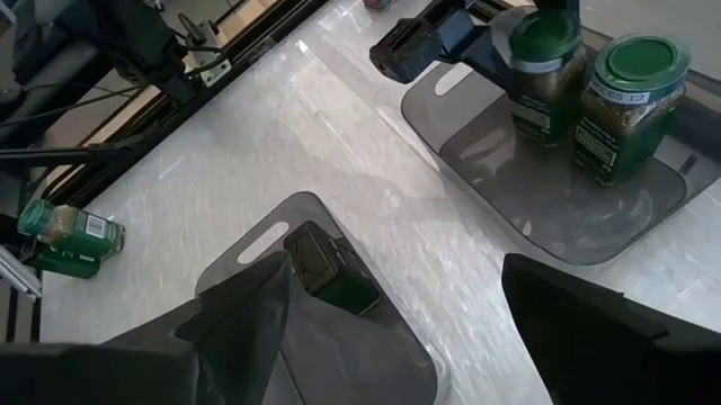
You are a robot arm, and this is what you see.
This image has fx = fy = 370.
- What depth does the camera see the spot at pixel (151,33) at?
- 487 mm
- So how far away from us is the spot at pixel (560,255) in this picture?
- 283 mm
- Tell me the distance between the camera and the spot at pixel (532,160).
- 325 mm
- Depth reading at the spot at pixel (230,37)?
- 622 mm
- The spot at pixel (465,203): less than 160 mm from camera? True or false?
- false
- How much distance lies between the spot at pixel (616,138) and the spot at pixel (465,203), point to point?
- 130 mm
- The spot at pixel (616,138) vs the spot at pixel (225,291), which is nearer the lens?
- the spot at pixel (225,291)
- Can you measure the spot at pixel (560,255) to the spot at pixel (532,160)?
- 90 mm
